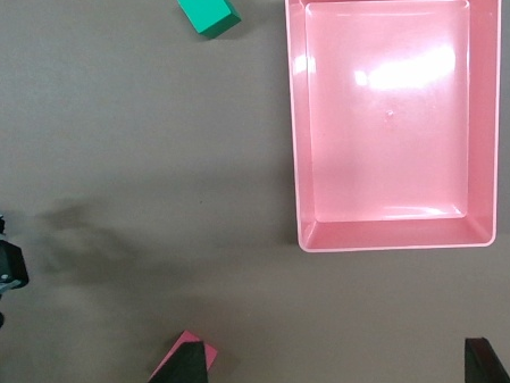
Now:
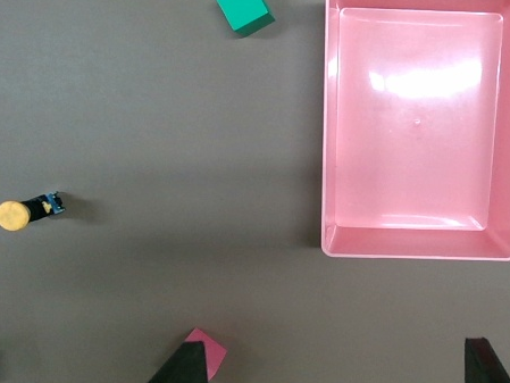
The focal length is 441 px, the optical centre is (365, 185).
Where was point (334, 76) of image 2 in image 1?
[301, 73]
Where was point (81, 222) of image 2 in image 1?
[64, 233]
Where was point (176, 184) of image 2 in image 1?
[155, 190]
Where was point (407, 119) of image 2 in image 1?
[379, 111]
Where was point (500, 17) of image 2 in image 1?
[466, 2]
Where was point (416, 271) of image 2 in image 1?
[399, 261]
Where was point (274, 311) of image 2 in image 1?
[261, 310]
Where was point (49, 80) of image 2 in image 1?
[21, 94]
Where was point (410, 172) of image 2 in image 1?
[386, 163]
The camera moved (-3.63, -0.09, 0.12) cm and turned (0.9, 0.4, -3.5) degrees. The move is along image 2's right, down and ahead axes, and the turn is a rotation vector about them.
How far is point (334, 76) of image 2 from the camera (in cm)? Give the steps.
In image 1: (301, 73)
Lens distortion: small
Corrected for the turn = (301, 73) rotated by (-0.9, -0.4, 3.5) degrees = (305, 76)
Shift in x = 305 - 334 = -29 px
Pixels from centre = 305 - 365 = -60 px
Depth = (focal length * move right - pixels from centre * move ahead) / shift = (441 * (-3.63) - (-60) * 0.12) / (-29) = (-1600.83 - (-7.2)) / (-29) = -1593.63 / (-29) = 55.0 cm
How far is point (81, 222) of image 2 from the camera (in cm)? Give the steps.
In image 1: (64, 233)
Lens distortion: small
Corrected for the turn = (64, 233) rotated by (-0.9, -0.4, 3.5) degrees = (56, 222)
Shift in x = 56 - 81 = -25 px
Pixels from centre = 56 - 365 = -309 px
Depth = (focal length * move right - pixels from centre * move ahead) / shift = (441 * (-3.63) - (-309) * 0.12) / (-25) = (-1600.83 - (-37.08)) / (-25) = -1563.75 / (-25) = 62.5 cm
